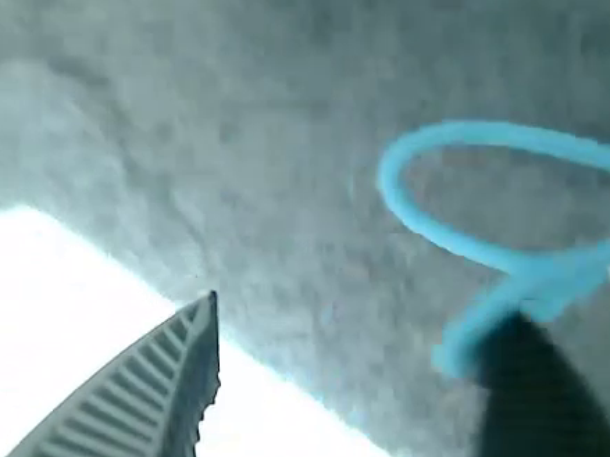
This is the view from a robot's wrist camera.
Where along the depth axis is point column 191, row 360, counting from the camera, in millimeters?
Maybe 106 mm.
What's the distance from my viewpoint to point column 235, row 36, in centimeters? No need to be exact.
The depth is 18 cm.
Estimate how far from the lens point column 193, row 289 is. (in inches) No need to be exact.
Its depth is about 8 in.
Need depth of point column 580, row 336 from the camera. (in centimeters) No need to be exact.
Approximately 20 cm.
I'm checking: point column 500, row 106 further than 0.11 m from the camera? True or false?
True
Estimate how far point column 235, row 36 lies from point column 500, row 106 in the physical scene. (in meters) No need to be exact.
I'd say 0.08 m.
